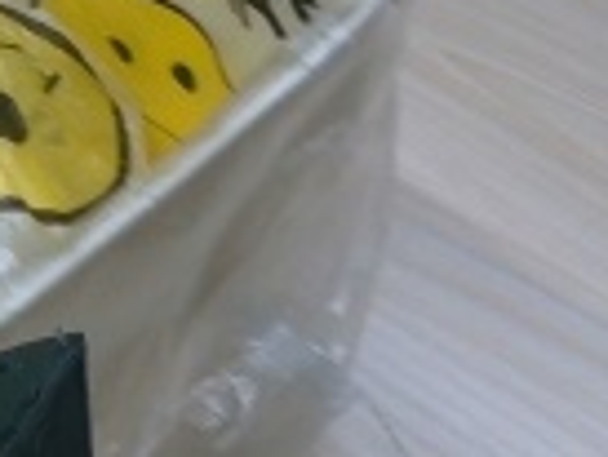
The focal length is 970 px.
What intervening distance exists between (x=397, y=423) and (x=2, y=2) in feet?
0.505

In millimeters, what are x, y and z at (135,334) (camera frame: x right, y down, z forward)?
(-27, 17, 153)

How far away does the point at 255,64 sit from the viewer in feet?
0.701

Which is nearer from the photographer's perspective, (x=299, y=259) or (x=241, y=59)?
(x=299, y=259)

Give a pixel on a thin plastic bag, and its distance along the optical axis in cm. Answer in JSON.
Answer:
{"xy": [42, 68], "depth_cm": 24.8}

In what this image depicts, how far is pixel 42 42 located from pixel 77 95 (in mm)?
16

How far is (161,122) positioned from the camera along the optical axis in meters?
0.269

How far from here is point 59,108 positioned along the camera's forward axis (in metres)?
0.246

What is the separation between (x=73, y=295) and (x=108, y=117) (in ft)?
0.425

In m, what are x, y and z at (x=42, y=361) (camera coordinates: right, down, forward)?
(-0.025, 0.013, 0.091)

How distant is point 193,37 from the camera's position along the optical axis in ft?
0.767

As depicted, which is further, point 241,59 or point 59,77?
point 59,77

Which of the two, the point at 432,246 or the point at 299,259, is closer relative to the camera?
the point at 299,259

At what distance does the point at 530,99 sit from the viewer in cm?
34.9

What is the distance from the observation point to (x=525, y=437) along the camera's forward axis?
0.886 ft

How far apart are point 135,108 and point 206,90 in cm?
3.4

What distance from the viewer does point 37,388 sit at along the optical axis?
86mm

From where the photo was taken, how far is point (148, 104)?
0.266m
